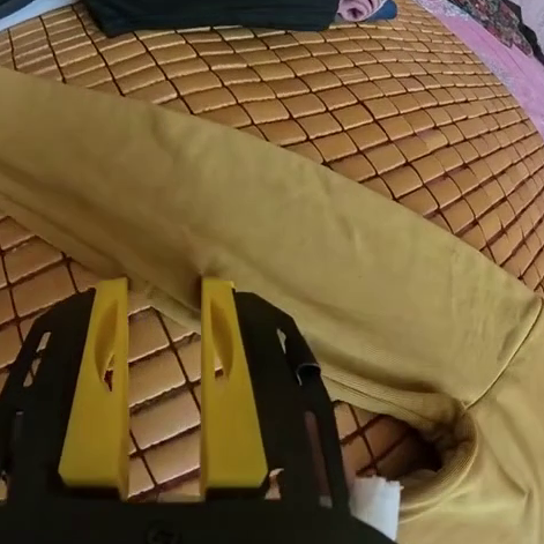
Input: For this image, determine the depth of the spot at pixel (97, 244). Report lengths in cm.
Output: 16.2
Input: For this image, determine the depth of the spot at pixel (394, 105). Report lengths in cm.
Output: 29.3
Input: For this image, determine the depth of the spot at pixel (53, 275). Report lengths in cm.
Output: 15.6
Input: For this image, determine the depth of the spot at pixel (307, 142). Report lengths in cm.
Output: 24.1
